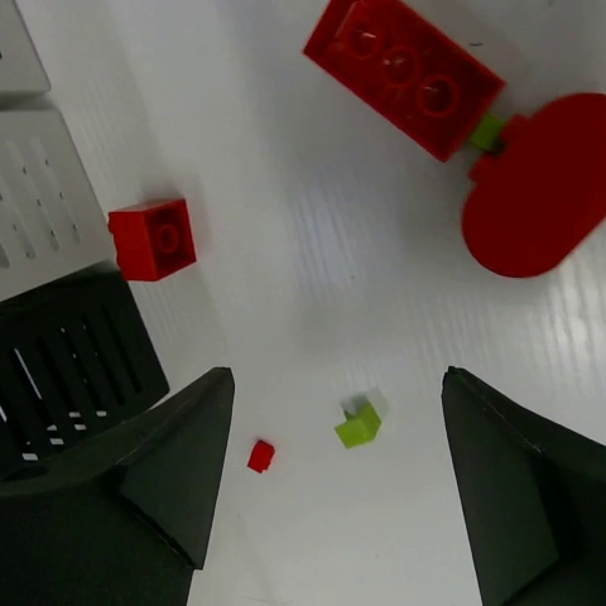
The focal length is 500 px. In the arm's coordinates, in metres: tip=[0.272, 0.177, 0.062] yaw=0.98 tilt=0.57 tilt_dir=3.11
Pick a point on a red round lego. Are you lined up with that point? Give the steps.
Red round lego: pixel (572, 160)
Going straight down, the gripper lands at: (395, 293)
Error right in the image ≈ 0.061 m
Error up in the image ≈ 0.061 m
Image right, in the arm's axes = (cos(yaw), sin(yaw)) = (cos(0.98), sin(0.98)) = (0.557, 0.830)
Image up, in the arm's axes = (-sin(yaw), cos(yaw)) = (-0.830, 0.557)
Move = error right · image right + error up · image up = 0.061 · (0.557, 0.830) + 0.061 · (-0.830, 0.557) = (-0.017, 0.085) m
Target = tip + move = (0.272, 0.177) + (-0.017, 0.085) = (0.255, 0.262) m
Length of the move = √((-0.017)² + 0.085²) = 0.087 m
Lined up (within 0.02 m)? 0.087 ≥ 0.02, so no
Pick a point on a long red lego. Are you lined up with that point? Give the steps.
Long red lego: pixel (374, 44)
Going straight down, the gripper lands at: (395, 293)
Error right in the image ≈ -0.006 m
Error up in the image ≈ 0.097 m
Image right, in the arm's axes = (cos(yaw), sin(yaw)) = (cos(0.98), sin(0.98)) = (0.557, 0.830)
Image up, in the arm's axes = (-sin(yaw), cos(yaw)) = (-0.830, 0.557)
Move = error right · image right + error up · image up = -0.006 · (0.557, 0.830) + 0.097 · (-0.830, 0.557) = (-0.084, 0.049) m
Target = tip + move = (0.272, 0.177) + (-0.084, 0.049) = (0.188, 0.226) m
Length of the move = √((-0.084)² + 0.049²) = 0.097 m
Lined up (within 0.02 m)? 0.097 ≥ 0.02, so no
